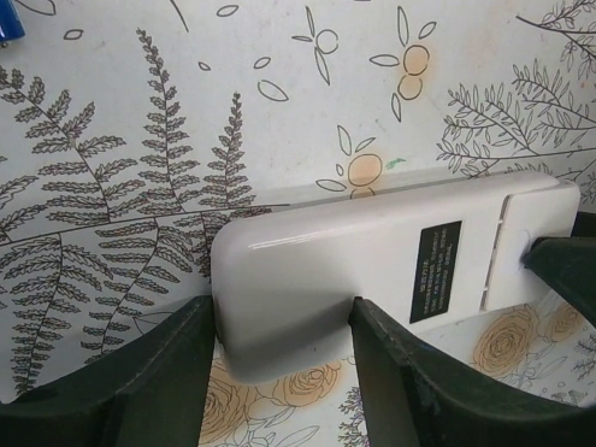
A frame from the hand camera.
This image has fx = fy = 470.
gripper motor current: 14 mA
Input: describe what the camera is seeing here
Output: A glossy white elongated object with a dark printed label sits among dark gripper fingers on a pale surface patterned with ferns, leaves and orange-tinted flowers.
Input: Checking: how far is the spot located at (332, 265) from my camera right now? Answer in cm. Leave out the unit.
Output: 13.9
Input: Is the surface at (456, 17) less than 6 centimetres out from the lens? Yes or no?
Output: No.
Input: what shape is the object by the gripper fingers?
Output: It's a long box-like shape with rounded corners and edges.
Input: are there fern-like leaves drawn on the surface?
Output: Yes, there are fern-like leaves drawn on it.
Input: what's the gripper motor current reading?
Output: The gripper motor current is 14 mA.
